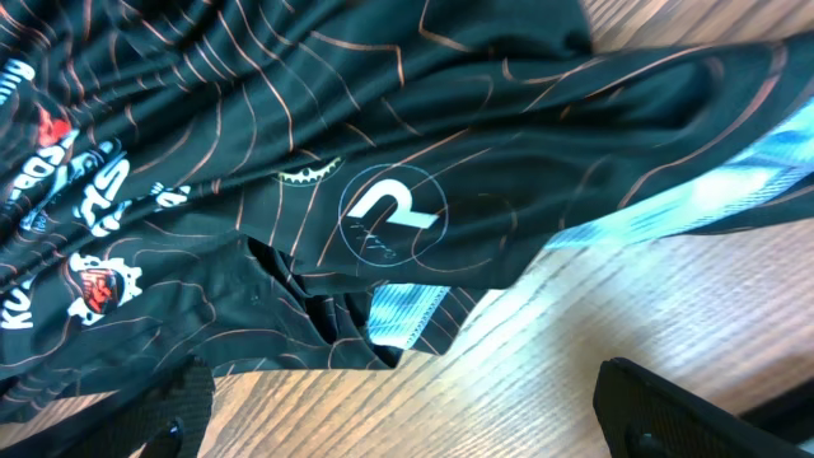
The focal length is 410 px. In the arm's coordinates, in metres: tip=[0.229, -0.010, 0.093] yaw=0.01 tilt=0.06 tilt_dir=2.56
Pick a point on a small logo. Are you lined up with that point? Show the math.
Small logo: at (394, 223)
Spot straight below the gripper: (414, 234)
Gap right in the picture ≈ -0.008 m
Gap up in the picture ≈ 0.004 m
Picture right, in the arm's axes = (cos(yaw), sin(yaw)) = (cos(0.01), sin(0.01)) = (1.000, 0.010)
Picture up, in the arm's axes = (-sin(yaw), cos(yaw)) = (-0.010, 1.000)
Move = gap right · picture right + gap up · picture up = -0.008 · (1.000, 0.010) + 0.004 · (-0.010, 1.000) = (-0.008, 0.004) m
Target = tip + move = (0.229, -0.010) + (-0.008, 0.004) = (0.221, -0.006) m
Length of the move = √((-0.008)² + 0.004²) = 0.009 m
Lined up (within 0.02 m)? 0.009 < 0.02, so yes
